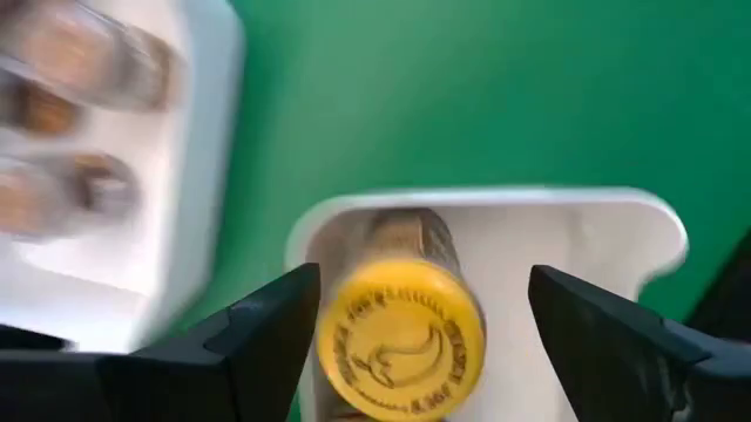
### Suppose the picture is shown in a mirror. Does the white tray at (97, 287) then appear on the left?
no

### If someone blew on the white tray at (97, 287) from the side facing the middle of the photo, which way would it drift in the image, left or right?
left

